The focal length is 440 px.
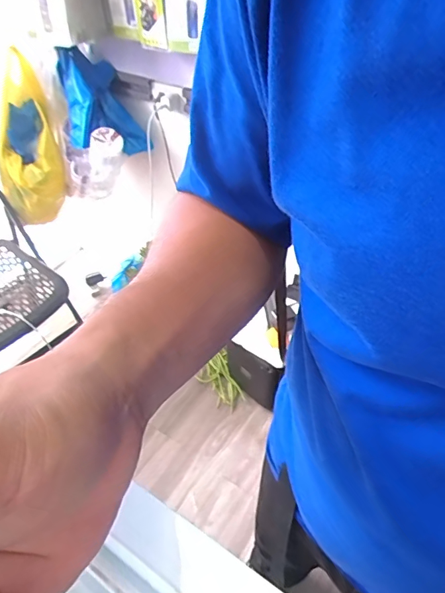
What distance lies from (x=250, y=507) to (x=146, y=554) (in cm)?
111.0

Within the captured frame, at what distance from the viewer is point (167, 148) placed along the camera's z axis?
1.257 m

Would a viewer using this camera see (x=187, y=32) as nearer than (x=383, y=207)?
No

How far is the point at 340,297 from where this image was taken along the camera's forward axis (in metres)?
0.189

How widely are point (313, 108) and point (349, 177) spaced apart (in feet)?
0.115

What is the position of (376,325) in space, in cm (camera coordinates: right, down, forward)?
(6.1, 1.1, 17.7)

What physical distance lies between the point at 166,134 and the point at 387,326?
1.170 metres

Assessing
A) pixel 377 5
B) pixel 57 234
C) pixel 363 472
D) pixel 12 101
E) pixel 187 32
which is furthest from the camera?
pixel 57 234

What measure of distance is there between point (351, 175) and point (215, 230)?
5.54 inches

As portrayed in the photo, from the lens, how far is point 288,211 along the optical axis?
204 millimetres

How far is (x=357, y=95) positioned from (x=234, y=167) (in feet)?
0.436

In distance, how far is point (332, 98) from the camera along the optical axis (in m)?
0.168

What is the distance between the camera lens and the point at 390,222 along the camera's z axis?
0.518 ft

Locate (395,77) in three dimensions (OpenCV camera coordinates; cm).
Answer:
(5.8, -7.3, 14.6)

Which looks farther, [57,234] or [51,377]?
[57,234]

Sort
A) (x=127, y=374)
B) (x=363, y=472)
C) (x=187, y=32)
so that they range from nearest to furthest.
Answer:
(x=127, y=374) → (x=363, y=472) → (x=187, y=32)

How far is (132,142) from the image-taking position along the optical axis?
124.6 centimetres

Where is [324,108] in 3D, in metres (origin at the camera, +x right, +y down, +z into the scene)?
(0.041, -0.075, 0.175)

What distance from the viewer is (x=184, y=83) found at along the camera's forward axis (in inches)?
45.46

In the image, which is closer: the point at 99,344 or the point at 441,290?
the point at 441,290

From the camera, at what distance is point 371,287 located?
0.171 metres

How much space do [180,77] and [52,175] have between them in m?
0.433

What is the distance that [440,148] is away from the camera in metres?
0.143
